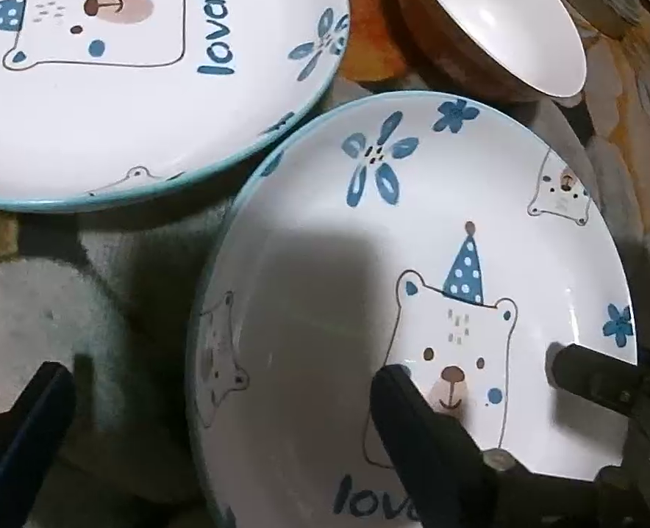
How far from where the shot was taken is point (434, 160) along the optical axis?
0.546 feet

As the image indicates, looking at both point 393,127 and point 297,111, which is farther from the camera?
point 393,127

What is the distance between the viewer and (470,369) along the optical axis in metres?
0.16

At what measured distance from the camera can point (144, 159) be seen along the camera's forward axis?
0.13 meters

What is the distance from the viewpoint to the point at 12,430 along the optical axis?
7.2 cm

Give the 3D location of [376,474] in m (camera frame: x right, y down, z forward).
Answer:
(0.020, 0.069, 0.139)

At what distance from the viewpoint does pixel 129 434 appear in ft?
0.40

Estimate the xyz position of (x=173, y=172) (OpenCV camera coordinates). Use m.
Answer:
(-0.044, -0.027, 0.126)

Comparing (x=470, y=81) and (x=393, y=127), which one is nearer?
(x=393, y=127)

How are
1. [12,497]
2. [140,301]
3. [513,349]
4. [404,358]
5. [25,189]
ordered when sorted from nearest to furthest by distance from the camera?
[12,497]
[25,189]
[140,301]
[404,358]
[513,349]

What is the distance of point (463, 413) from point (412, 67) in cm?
15.3

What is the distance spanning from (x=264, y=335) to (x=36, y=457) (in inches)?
2.88

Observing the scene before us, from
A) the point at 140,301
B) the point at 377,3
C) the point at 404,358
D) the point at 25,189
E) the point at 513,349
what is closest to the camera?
the point at 25,189

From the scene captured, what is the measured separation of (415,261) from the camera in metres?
0.16

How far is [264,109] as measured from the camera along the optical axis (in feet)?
0.46

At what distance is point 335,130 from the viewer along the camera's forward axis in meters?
0.13

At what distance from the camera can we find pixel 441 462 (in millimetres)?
82

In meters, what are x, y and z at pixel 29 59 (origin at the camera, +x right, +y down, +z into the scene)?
(-0.102, -0.074, 0.124)

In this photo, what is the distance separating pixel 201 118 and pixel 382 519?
14.9 cm

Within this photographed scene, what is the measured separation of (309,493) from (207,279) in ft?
0.25

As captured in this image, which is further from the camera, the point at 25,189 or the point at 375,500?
the point at 375,500

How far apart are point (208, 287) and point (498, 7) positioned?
8.50 inches

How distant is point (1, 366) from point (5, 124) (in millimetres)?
80
